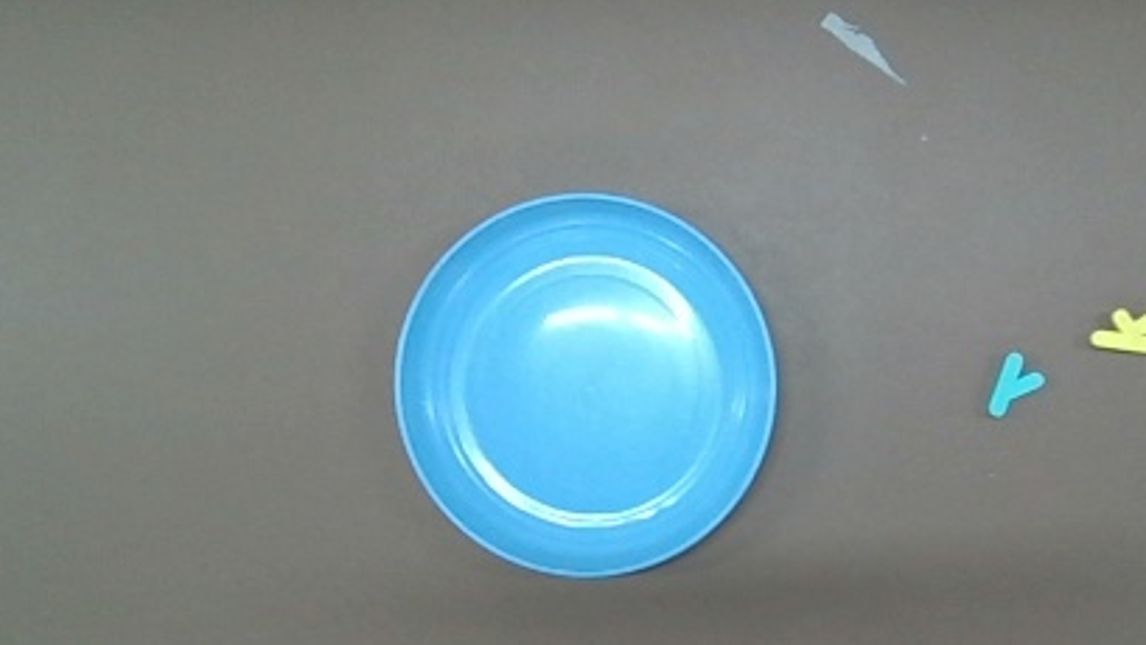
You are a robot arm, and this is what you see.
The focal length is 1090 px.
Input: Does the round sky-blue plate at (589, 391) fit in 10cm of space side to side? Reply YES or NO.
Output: NO
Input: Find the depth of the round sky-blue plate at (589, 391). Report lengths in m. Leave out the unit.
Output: 0.578
